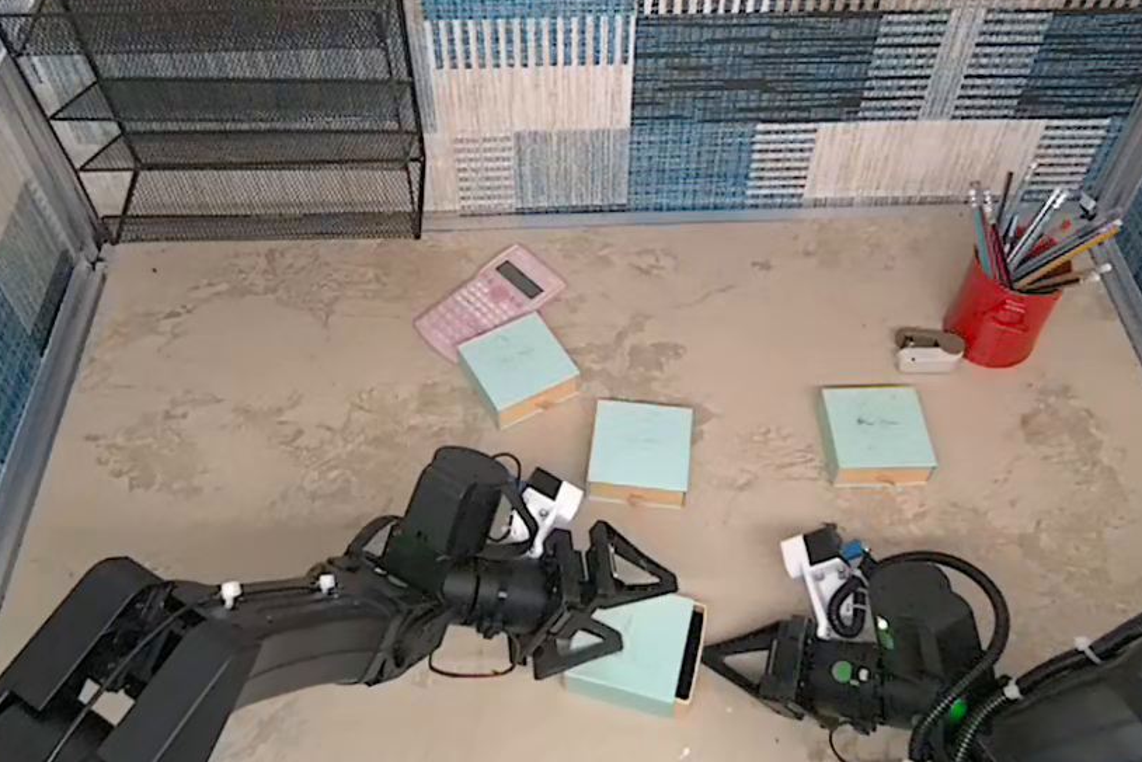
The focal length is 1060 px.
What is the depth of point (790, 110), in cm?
116.8
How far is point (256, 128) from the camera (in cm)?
116.1
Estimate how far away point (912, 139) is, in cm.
120.6
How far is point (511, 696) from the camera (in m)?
0.888
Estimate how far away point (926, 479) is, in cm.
100.4
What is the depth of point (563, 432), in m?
1.050
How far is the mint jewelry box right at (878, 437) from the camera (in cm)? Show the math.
Opposite edges: (820, 437), (937, 437)
Actual size ≈ 11.1 cm
Apparent size = 937 - 820 = 117 px
Distance = focal length * actual size / apparent size = 1060 * 11.1 / 117 = 100.6 cm
